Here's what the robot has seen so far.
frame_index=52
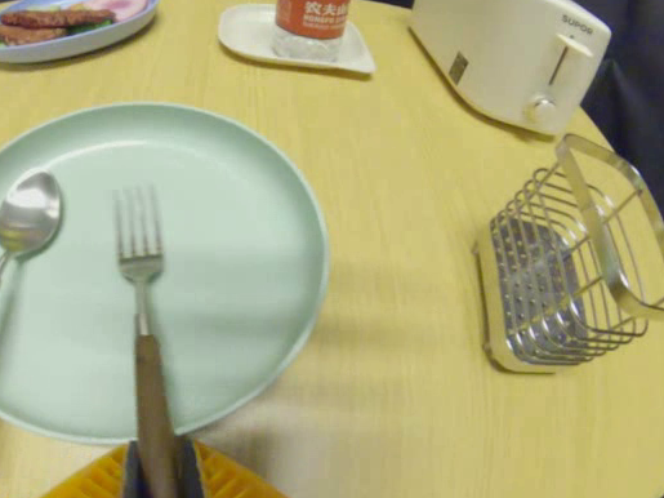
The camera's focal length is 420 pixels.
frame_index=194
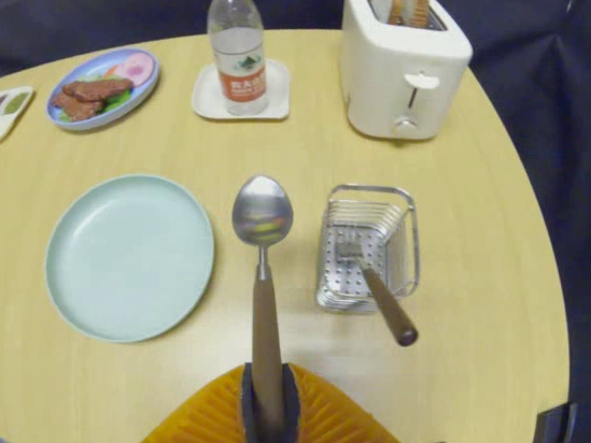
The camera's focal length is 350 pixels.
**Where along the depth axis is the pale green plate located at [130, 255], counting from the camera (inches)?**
13.6 in.

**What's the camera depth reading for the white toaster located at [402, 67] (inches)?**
11.9 in.

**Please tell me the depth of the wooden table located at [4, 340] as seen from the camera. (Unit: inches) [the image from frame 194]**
11.4 in.

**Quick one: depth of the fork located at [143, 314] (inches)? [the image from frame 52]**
6.6 in.

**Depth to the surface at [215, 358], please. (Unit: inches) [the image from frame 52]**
6.7 in.

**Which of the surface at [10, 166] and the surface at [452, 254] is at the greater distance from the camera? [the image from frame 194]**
The surface at [10, 166].

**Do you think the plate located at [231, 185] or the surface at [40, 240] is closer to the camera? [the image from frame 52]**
The surface at [40, 240].

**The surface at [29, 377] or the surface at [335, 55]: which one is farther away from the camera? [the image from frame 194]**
The surface at [335, 55].

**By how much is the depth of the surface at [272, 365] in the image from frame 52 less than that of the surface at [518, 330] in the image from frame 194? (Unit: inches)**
5.6 in.

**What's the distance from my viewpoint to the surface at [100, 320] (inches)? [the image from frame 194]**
12.1 in.

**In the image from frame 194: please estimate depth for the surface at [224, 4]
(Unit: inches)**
10.7 in.

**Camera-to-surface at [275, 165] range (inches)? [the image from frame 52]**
8.7 in.

